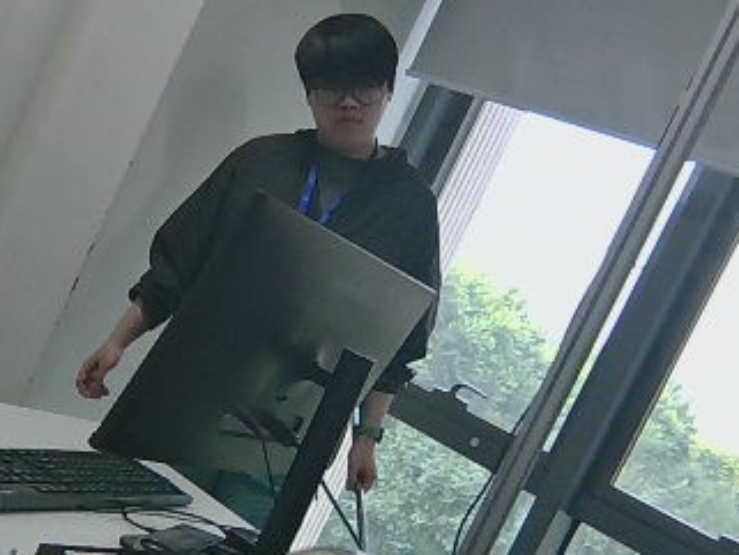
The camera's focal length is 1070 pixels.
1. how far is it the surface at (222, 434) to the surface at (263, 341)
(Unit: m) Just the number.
0.12
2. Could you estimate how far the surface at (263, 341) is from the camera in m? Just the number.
1.20
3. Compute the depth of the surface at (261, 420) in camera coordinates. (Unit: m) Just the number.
1.27
